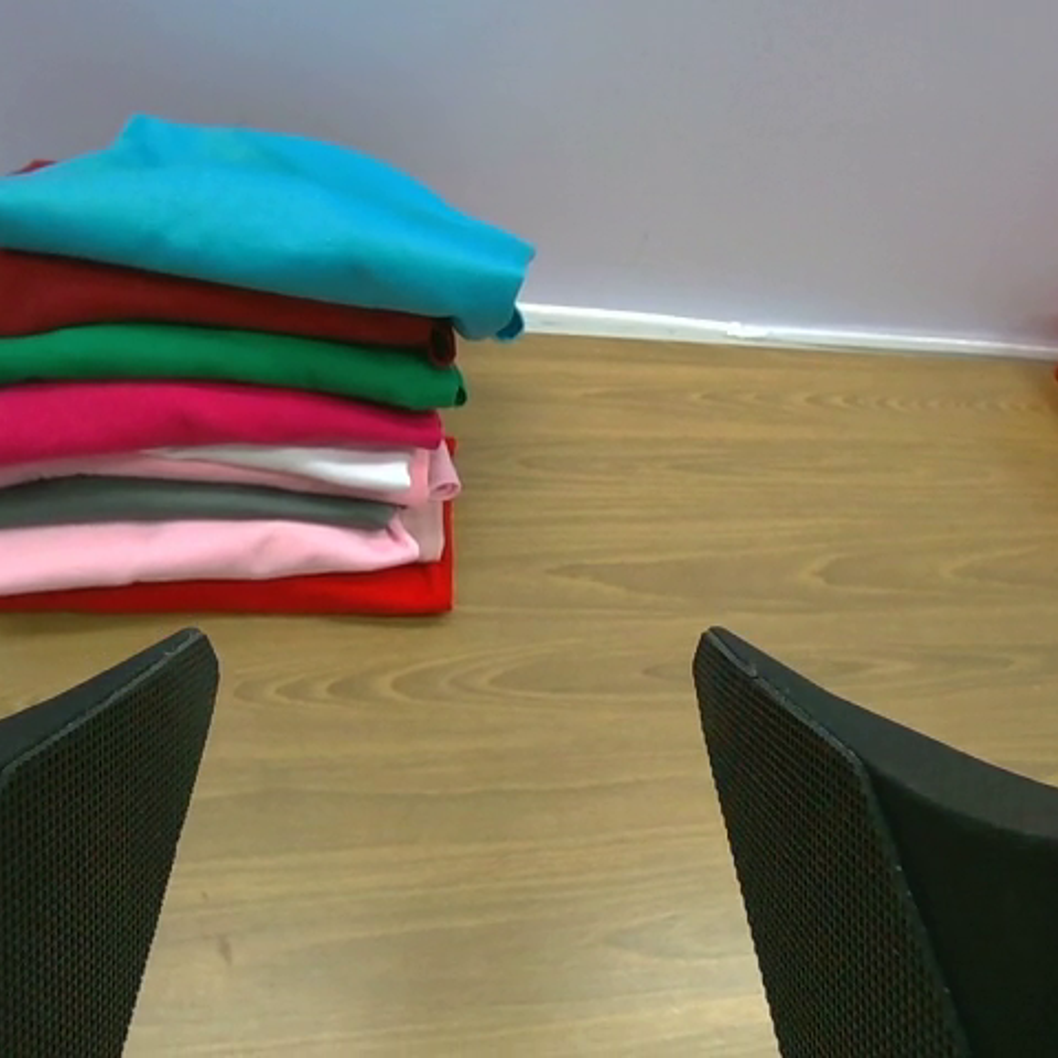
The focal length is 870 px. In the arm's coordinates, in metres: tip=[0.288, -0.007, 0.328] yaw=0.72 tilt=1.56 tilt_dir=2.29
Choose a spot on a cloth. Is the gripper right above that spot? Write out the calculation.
Cloth: at (243, 208)
Spot straight below the gripper: (363, 1012)
Error right in the image ~ -0.086 m
Error up in the image ~ 0.260 m
Image right, in the arm's axes = (cos(yaw), sin(yaw)) = (cos(0.72), sin(0.72)) = (0.752, 0.659)
Image up, in the arm's axes = (-sin(yaw), cos(yaw)) = (-0.659, 0.752)
Move = error right * image right + error up * image up = -0.086 * (0.752, 0.659) + 0.260 * (-0.659, 0.752) = (-0.236, 0.139) m
Target = tip + move = (0.288, -0.007) + (-0.236, 0.139) = (0.052, 0.132) m
Length of the move = sqrt((-0.236)**2 + 0.139**2) = 0.274 m
Lined up (within 0.02 m)? 0.274 >= 0.02, so no
